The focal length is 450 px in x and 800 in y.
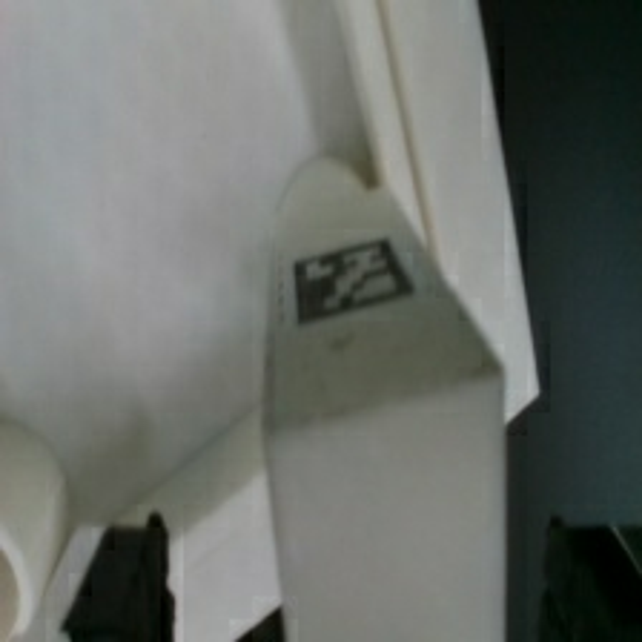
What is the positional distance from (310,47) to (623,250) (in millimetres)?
117

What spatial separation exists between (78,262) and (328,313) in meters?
0.095

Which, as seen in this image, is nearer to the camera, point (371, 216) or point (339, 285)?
point (339, 285)

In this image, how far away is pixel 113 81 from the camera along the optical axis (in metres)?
0.126

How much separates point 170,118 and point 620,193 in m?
0.147

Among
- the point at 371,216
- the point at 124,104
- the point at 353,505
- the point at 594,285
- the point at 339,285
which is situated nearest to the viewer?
the point at 353,505

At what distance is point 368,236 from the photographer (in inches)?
3.81

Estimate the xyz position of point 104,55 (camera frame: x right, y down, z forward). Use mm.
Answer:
(-60, -40, 124)

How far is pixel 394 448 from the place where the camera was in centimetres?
5.6

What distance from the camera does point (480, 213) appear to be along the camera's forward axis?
12.0cm

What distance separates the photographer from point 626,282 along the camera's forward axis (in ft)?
0.533

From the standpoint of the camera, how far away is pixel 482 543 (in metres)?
0.060

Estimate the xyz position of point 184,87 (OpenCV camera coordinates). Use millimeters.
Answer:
(-40, -36, 129)

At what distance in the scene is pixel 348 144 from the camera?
0.137 meters

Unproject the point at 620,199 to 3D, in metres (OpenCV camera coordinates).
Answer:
(0.101, -0.023, 0.155)

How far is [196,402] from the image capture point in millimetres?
149

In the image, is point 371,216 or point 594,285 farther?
point 594,285

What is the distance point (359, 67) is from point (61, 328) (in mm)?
100

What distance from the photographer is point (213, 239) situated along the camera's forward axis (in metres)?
0.138

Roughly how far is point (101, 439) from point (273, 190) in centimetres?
7.3

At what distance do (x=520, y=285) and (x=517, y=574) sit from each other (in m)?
0.090

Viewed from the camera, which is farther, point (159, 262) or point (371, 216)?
point (159, 262)

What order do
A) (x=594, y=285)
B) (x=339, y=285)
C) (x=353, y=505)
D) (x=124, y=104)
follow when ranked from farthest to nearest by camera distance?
(x=594, y=285)
(x=124, y=104)
(x=339, y=285)
(x=353, y=505)
